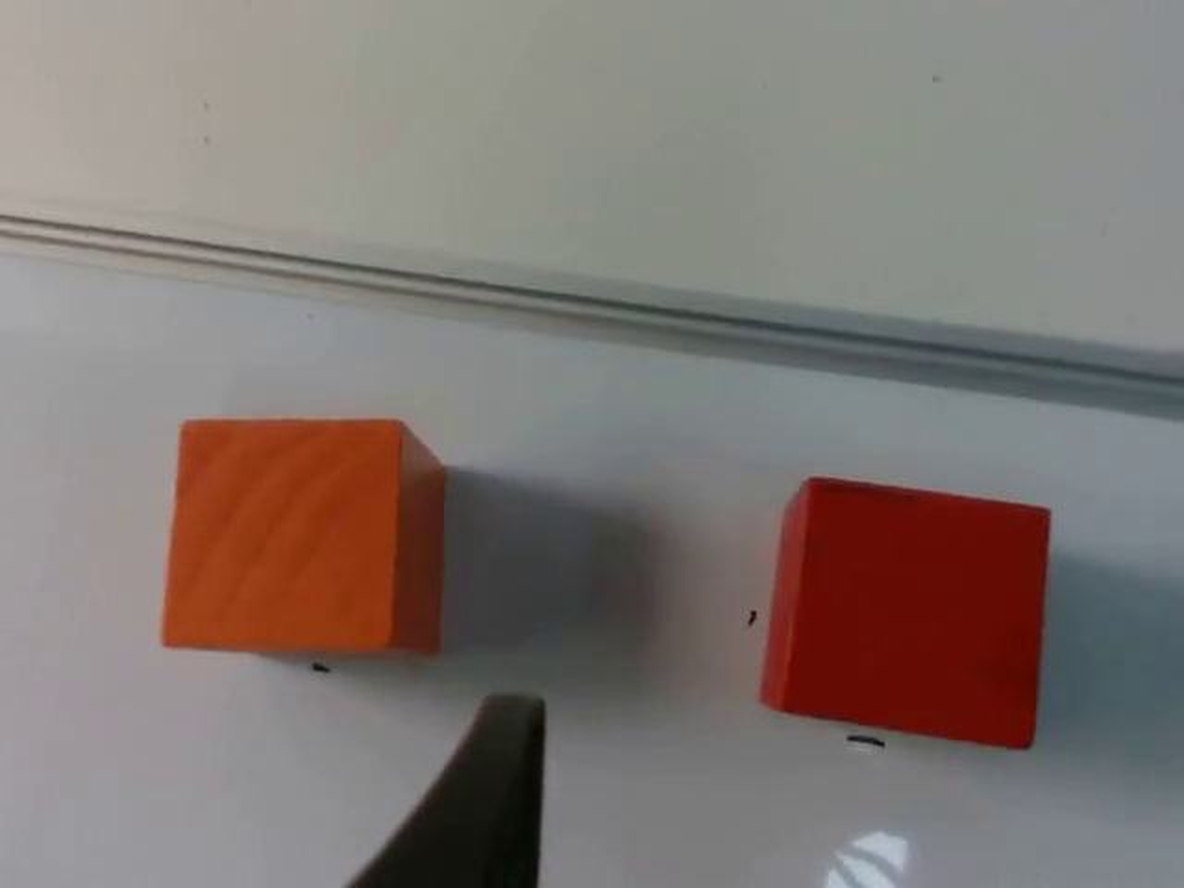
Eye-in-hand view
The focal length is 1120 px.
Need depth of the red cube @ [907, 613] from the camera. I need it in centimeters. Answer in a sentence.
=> The distance from the camera to the red cube @ [907, 613] is 23.2 cm.
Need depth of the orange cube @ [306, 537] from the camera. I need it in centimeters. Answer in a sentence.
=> The distance from the camera to the orange cube @ [306, 537] is 24.4 cm.
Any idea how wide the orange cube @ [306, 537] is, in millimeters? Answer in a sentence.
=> The orange cube @ [306, 537] is approximately 65 mm in width.
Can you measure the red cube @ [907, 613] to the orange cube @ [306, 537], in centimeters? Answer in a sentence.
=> A string stretched from the red cube @ [907, 613] to the orange cube @ [306, 537] would measure 12.8 cm.
